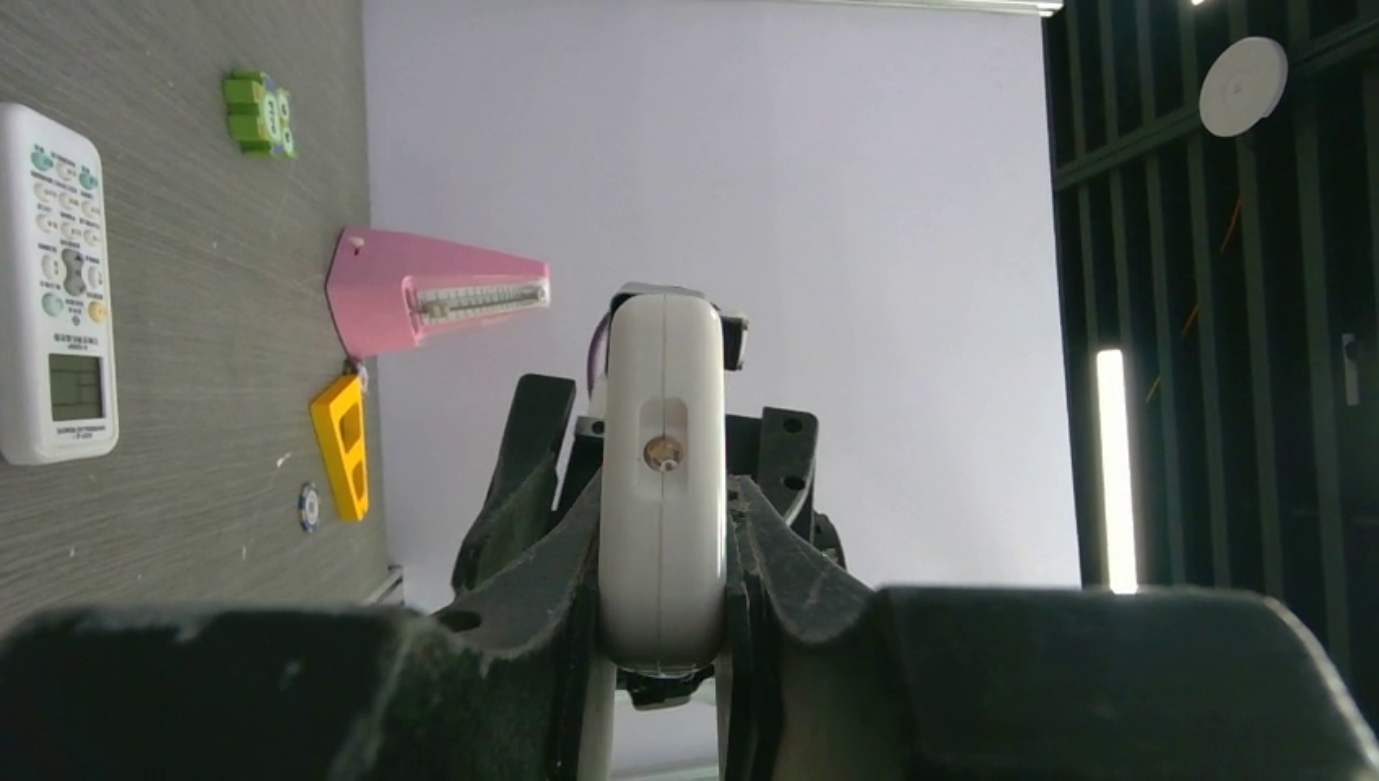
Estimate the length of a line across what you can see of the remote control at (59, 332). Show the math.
Actual size ≈ 13.0 cm
Edges: (59, 124), (59, 461)
Apparent size = 461 - 124 = 337 px
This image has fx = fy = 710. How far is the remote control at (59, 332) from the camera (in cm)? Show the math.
Distance = focal length · actual size / apparent size = 710 · 13.0 / 337 = 27.4 cm
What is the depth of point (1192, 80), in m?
2.12
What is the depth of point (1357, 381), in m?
1.81
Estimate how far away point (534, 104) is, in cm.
87.7
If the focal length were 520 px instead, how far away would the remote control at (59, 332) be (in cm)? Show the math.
Distance = focal length · actual size / apparent size = 520 · 13.0 / 337 = 20.1 cm
